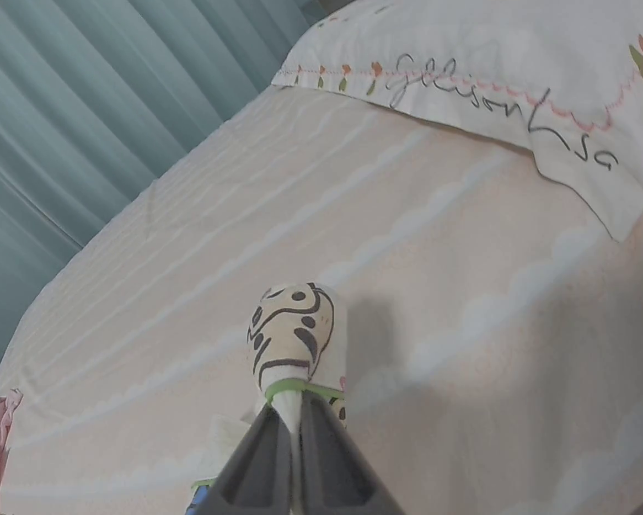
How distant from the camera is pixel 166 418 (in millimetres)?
168

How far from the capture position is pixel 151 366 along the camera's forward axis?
0.699 feet

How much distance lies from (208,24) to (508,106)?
1.20 meters

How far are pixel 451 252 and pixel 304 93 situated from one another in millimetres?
462

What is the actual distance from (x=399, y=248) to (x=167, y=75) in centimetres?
120.7

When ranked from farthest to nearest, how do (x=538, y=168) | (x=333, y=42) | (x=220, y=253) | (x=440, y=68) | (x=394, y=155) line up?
(x=333, y=42), (x=220, y=253), (x=394, y=155), (x=440, y=68), (x=538, y=168)

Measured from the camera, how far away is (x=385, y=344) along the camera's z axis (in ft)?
0.45

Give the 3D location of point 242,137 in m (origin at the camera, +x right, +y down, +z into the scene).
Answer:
(-0.158, -0.244, 0.538)

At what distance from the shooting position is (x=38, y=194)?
0.92m

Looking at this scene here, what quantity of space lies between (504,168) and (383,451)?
6.70 inches

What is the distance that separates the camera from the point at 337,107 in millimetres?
351

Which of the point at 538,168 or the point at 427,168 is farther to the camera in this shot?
the point at 427,168

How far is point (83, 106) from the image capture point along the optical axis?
0.82 metres

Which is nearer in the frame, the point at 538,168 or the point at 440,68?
the point at 538,168

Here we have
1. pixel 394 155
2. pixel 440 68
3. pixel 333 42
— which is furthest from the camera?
pixel 333 42

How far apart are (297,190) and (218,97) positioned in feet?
3.38

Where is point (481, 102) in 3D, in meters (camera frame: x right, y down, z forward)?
(0.105, -0.097, 0.158)

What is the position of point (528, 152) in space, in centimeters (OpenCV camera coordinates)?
(13.4, -6.5, 15.6)

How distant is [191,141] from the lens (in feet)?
3.55

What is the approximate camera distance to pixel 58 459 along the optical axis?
0.611 ft

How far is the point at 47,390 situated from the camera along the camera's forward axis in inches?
11.70

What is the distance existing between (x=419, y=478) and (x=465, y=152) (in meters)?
0.20

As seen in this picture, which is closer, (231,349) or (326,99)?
(231,349)
